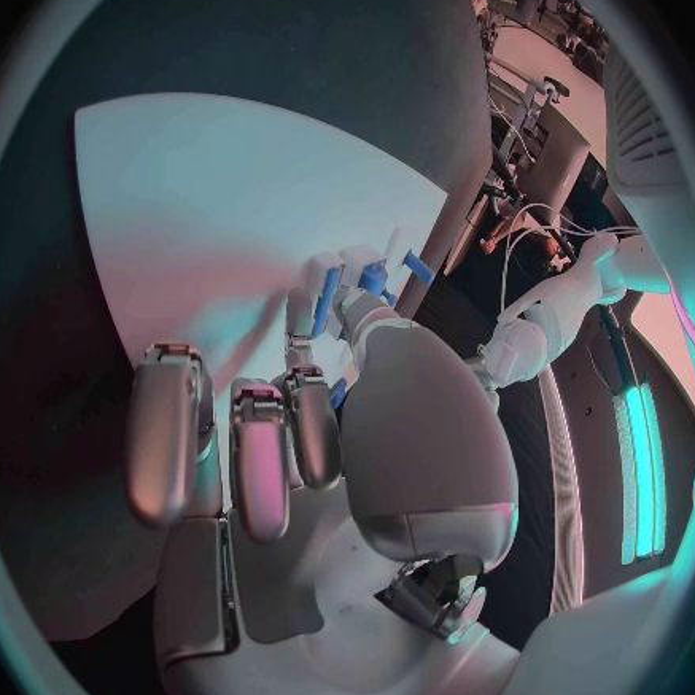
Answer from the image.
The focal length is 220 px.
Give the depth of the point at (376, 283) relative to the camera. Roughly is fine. 0.16 metres
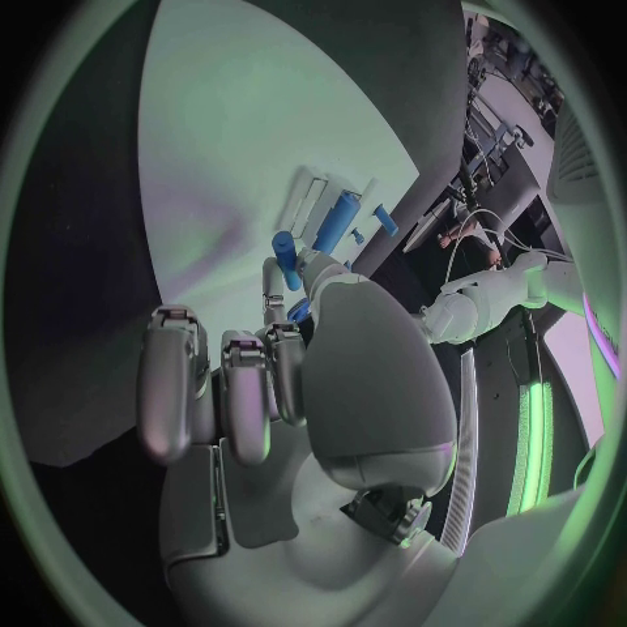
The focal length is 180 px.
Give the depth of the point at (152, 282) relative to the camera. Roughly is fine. 0.10 metres
